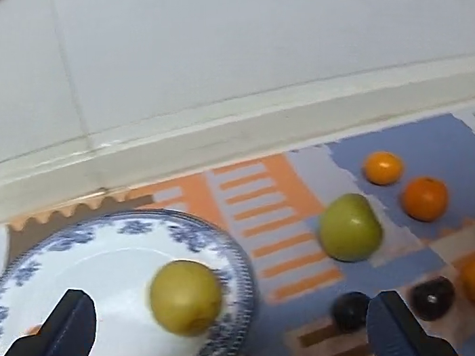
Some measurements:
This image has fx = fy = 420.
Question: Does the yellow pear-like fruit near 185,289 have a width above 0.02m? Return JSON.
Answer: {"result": true}

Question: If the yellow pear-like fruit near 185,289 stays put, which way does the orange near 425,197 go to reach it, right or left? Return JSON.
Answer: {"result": "left"}

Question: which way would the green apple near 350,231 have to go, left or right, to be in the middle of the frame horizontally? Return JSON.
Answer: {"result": "left"}

